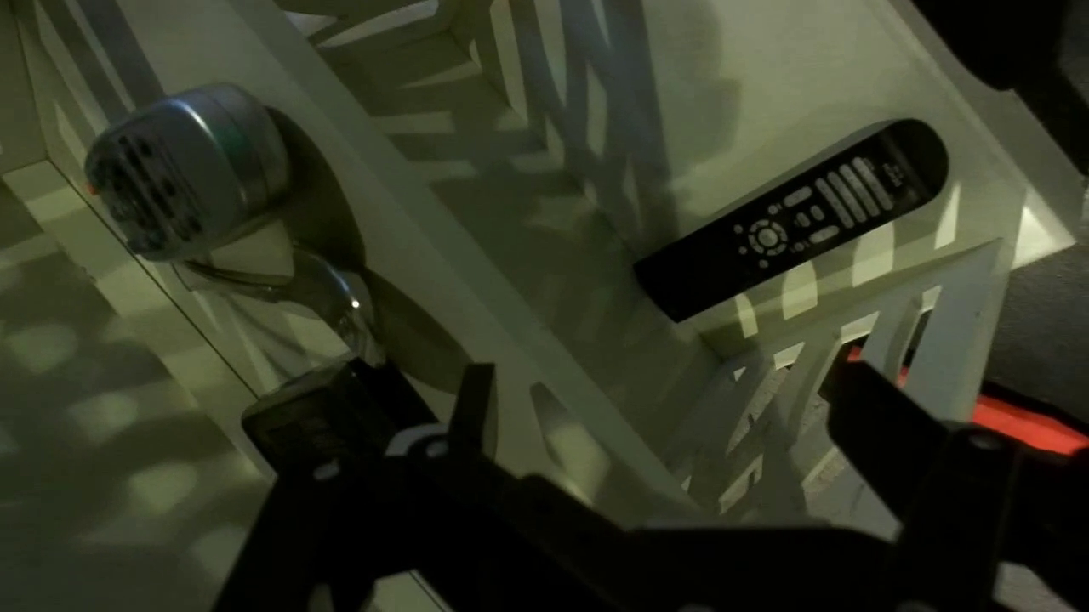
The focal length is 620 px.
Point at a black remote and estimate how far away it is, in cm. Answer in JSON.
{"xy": [875, 179], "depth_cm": 36.4}
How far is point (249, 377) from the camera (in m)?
0.324
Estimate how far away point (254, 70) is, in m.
0.171
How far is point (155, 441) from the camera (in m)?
0.312
